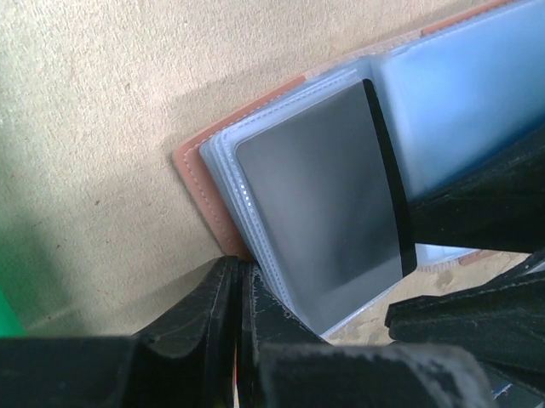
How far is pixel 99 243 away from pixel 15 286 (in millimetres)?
30

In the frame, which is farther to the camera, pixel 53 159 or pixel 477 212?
pixel 477 212

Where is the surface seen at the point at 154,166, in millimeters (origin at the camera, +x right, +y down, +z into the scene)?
(-41, -13, 127)

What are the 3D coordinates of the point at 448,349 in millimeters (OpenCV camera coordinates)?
(16, 13, 34)

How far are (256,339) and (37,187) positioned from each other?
8.9cm

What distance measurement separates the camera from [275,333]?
0.249 feet

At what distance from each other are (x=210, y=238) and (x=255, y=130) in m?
0.051

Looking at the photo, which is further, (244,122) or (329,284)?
(329,284)

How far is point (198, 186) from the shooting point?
0.443ft

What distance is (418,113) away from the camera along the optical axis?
0.132m

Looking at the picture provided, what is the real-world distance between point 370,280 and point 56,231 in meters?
0.116

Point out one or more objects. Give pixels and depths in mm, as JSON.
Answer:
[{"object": "holder", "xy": [481, 94], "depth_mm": 136}]

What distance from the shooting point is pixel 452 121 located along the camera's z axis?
0.446 ft

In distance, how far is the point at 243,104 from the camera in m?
0.134

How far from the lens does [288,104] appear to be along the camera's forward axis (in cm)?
11.8

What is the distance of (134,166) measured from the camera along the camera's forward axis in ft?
0.406

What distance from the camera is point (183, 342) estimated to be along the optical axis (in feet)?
0.224
